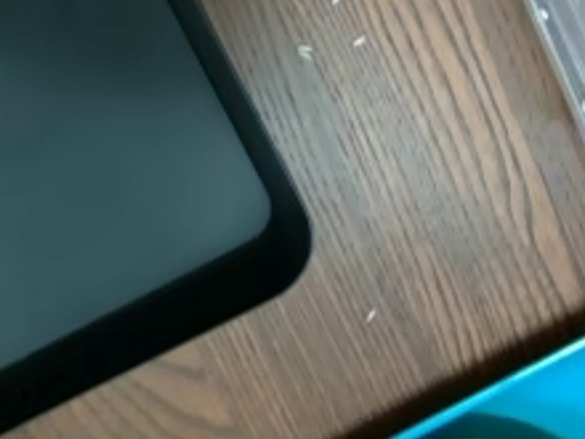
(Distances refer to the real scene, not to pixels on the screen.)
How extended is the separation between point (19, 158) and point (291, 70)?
112 millimetres

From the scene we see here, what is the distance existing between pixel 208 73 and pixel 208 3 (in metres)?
0.026

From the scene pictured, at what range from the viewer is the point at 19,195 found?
334 millimetres

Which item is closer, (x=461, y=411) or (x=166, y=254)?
(x=166, y=254)

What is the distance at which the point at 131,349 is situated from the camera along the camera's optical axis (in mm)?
352

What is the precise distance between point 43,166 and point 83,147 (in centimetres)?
1.8

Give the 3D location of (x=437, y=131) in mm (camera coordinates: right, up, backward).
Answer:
(57, 36, -357)

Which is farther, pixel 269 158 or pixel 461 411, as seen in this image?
pixel 461 411

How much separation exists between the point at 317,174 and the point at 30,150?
11.5 cm

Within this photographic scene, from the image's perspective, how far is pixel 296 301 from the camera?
0.368m

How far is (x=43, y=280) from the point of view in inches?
13.61

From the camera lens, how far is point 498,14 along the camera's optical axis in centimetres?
34.7

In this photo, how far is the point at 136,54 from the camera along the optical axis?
12.86 inches

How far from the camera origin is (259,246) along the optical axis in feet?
1.166

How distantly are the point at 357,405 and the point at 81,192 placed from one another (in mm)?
152

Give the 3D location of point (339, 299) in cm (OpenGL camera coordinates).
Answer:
(1.8, -3.3, -37.1)

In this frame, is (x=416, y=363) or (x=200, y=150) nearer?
(x=200, y=150)

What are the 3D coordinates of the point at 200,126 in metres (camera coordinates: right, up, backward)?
(-0.037, 0.037, -0.339)

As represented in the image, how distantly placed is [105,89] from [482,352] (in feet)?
0.646

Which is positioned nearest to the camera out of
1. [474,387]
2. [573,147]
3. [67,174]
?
[67,174]

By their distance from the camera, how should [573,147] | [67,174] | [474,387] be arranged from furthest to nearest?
[474,387] > [573,147] > [67,174]

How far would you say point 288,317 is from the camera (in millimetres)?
369

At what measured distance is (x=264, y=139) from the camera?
1.129 feet
